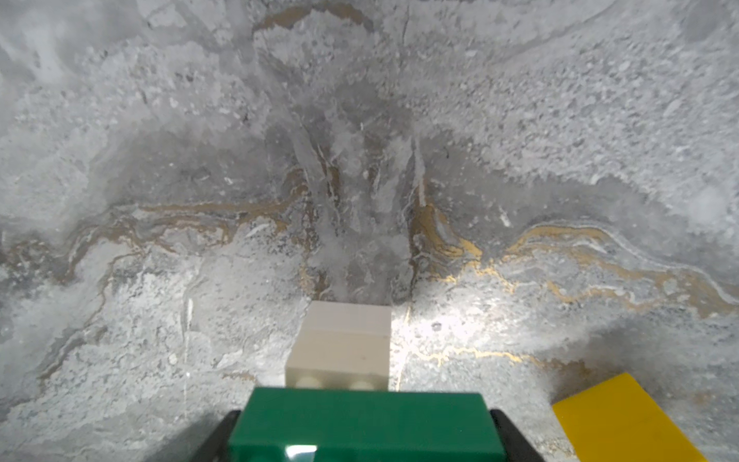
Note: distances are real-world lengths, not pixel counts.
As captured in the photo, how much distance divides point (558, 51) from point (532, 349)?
10.0 centimetres

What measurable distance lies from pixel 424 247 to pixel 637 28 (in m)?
0.091

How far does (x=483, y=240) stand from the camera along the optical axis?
128mm

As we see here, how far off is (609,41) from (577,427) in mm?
126

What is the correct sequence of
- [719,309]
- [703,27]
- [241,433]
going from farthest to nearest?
[719,309] → [703,27] → [241,433]

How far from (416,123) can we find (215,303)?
0.340 ft

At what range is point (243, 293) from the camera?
14.1 cm

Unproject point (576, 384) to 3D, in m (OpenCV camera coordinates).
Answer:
(0.084, 0.058, 0.140)

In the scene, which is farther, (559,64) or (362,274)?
(362,274)

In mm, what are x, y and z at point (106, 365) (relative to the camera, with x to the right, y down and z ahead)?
(-119, 57, 155)

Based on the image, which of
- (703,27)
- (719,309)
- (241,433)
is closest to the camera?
(241,433)

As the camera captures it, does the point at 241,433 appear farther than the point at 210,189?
No

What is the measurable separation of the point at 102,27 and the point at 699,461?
23.1 cm

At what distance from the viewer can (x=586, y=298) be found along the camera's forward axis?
0.427 feet

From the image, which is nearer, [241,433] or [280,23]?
[241,433]

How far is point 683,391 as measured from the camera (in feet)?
0.448

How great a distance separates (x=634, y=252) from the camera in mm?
124

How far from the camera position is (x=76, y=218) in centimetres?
13.8

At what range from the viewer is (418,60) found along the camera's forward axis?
0.114m

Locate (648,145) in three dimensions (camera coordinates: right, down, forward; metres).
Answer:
(0.092, -0.026, 0.115)

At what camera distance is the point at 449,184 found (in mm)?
123

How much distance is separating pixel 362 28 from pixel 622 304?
0.430 ft

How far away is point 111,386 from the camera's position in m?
0.158
